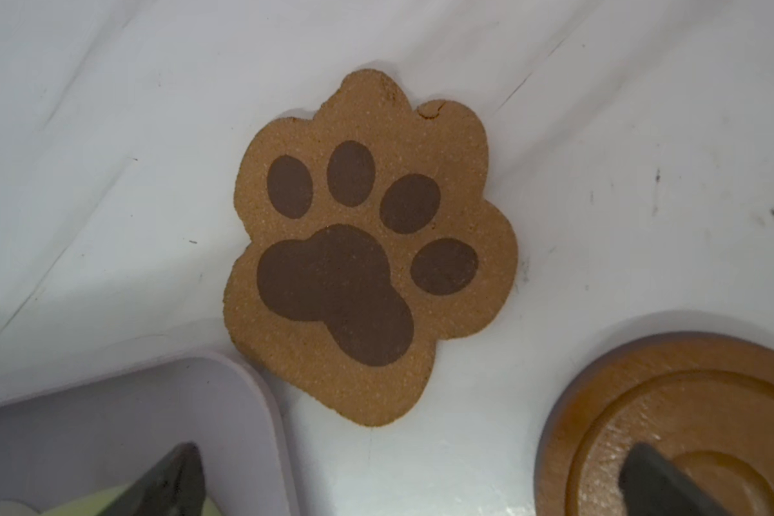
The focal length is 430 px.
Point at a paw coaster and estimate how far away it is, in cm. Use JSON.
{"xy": [368, 258], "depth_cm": 16.8}
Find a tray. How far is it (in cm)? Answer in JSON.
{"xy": [234, 391], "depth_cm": 17.3}
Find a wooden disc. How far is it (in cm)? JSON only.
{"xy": [744, 459], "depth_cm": 13.7}
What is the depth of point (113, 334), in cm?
19.5
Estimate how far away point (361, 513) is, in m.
0.168
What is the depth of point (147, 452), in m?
0.183
